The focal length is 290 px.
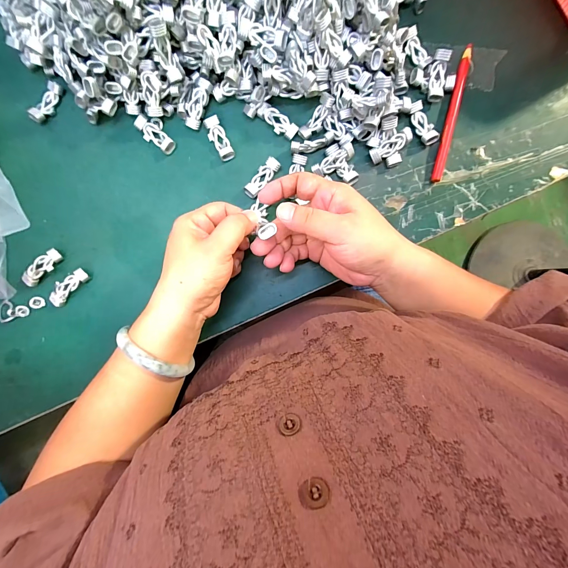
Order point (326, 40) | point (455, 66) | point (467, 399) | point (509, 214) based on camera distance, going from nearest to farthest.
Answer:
point (467, 399), point (326, 40), point (455, 66), point (509, 214)

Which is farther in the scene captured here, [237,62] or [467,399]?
[237,62]

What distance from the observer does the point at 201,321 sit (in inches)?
9.69

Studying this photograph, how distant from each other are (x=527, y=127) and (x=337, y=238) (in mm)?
256

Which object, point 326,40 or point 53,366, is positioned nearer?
point 326,40

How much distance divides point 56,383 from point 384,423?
1.094ft

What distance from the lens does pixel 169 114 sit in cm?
29.7

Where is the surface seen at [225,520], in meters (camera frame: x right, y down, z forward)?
(-0.027, 0.112, 0.136)

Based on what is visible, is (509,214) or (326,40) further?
(509,214)

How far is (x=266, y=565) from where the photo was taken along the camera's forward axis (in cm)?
12.4

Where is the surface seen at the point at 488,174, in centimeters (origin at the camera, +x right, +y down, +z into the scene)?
(21.1, -11.3, 29.7)

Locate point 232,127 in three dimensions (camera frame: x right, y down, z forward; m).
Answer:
(-0.054, -0.165, 0.303)

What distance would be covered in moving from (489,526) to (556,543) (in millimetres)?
21

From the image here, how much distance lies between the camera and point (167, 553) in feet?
0.43

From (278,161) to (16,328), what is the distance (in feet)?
1.08

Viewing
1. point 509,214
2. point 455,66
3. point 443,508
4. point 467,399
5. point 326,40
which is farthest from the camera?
point 509,214

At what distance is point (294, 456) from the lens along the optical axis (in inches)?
6.00

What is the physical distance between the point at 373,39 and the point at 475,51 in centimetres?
11.8

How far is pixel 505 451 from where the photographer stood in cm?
13.3

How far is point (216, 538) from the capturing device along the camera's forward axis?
0.433 ft

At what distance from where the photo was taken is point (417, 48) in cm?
29.3

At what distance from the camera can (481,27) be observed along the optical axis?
29.6cm

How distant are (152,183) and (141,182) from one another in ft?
0.04
